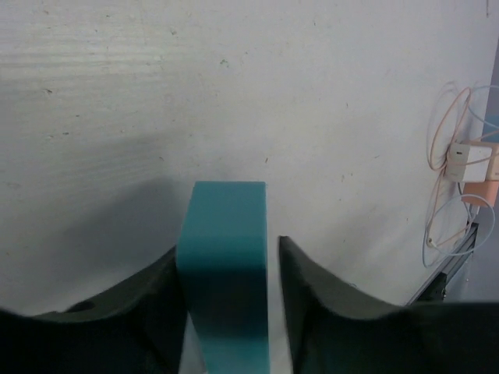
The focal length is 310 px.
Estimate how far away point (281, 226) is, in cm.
23.7
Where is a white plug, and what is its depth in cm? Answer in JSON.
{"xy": [461, 153], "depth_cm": 43.7}
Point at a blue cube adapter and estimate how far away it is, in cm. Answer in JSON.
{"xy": [222, 243], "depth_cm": 10.6}
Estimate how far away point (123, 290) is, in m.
0.08
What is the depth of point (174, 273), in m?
0.10
